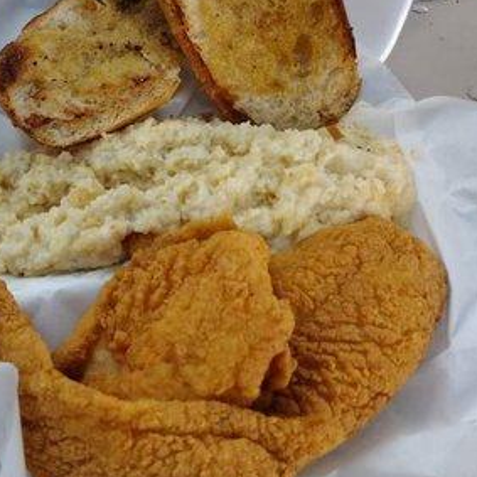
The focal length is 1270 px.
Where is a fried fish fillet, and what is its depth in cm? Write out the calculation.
Position in the image: (187, 322)
Edges: (54, 359), (287, 302)
Size in pixels = √((287 − 54)² + (359 − 302)²) = 240 px
True size ≈ 8.5 cm
Depth = focal length × true size / size in pixels = 1270 × 8.5 / 240 = 45.0 cm
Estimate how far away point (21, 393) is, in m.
0.453
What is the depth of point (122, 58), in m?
0.554
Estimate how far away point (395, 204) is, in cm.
51.0
